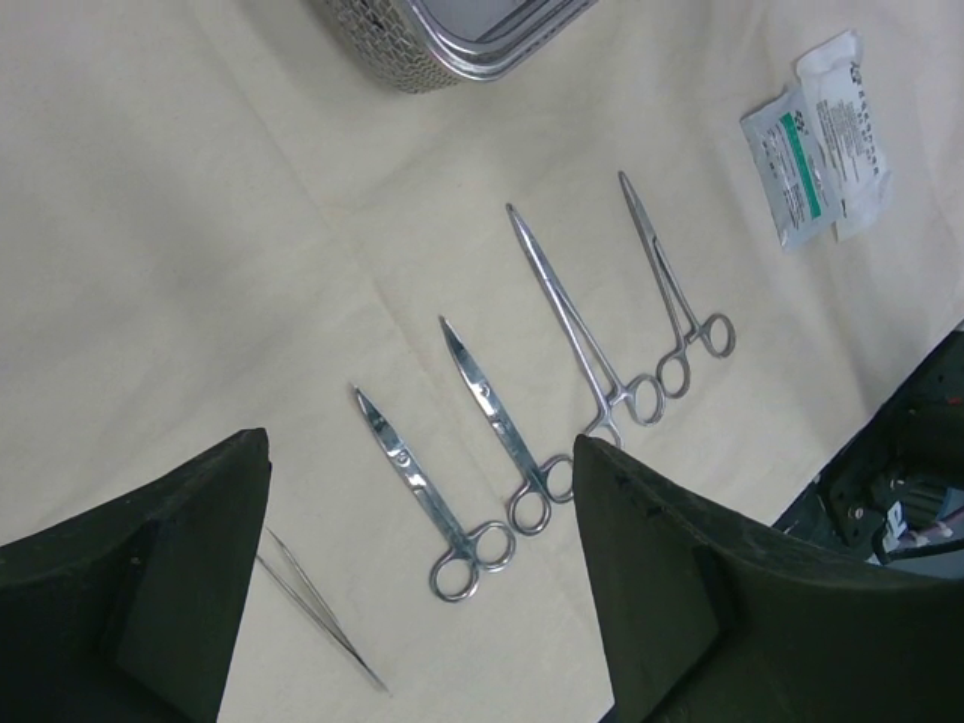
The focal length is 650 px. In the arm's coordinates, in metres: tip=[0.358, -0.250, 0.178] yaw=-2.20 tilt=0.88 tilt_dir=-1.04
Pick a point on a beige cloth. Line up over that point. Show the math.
Beige cloth: pixel (18, 228)
Spot straight below the gripper: (270, 377)
Error right in the picture: about -0.094 m
Error up in the picture: about 0.061 m
Picture right, in the arm's axes = (cos(yaw), sin(yaw)) = (cos(-2.20), sin(-2.20)) = (-0.589, -0.808)
Picture up, in the arm's axes = (-sin(yaw), cos(yaw)) = (0.808, -0.589)
Move = error right * picture right + error up * picture up = -0.094 * (-0.589, -0.808) + 0.061 * (0.808, -0.589) = (0.105, 0.040) m
Goal = tip + move = (0.358, -0.250) + (0.105, 0.040) = (0.463, -0.210) m
Length of the move = sqrt(0.105^2 + 0.040^2) = 0.112 m
Lined up before the move (within 0.02 m)? 0.112 >= 0.02, so no
